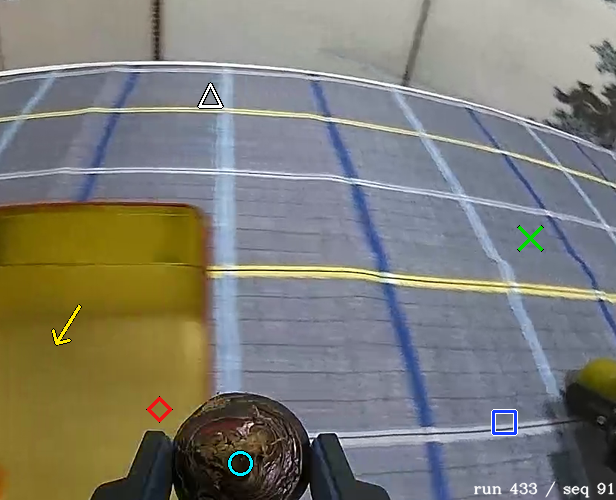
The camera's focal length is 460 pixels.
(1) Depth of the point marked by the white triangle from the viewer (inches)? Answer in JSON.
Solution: {"result_in": 17.8}
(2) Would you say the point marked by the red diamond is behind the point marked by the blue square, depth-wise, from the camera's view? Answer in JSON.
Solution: {"result": false}
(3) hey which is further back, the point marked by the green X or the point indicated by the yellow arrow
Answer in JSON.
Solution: {"result": "point marked by the green X"}
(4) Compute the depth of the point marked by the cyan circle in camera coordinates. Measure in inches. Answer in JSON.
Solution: {"result_in": 3.9}
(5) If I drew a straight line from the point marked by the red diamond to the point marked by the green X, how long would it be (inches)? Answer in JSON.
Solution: {"result_in": 13.2}
